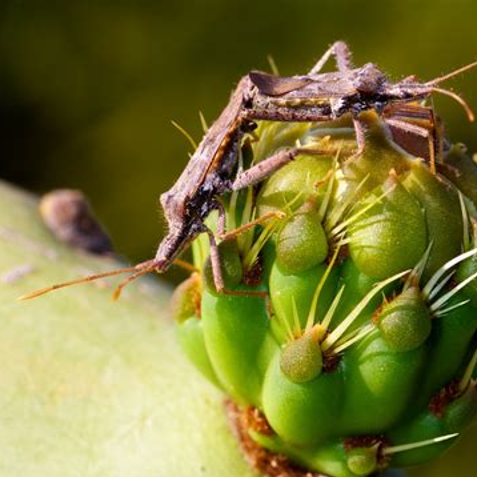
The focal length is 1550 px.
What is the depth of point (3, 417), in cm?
12.6
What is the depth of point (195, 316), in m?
0.123
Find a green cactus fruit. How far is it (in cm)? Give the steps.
Position in the image: (363, 299)
Opposite edges: (256, 440), (469, 157)
Span in pixels = sqrt((469 - 256)**2 + (440 - 157)**2) = 354 px
Real span ~ 2.6 cm
Distance from the camera = focal length * real span / span in pixels = 1550 * 2.6 / 354 = 11.4 cm
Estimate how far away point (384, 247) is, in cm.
11.0
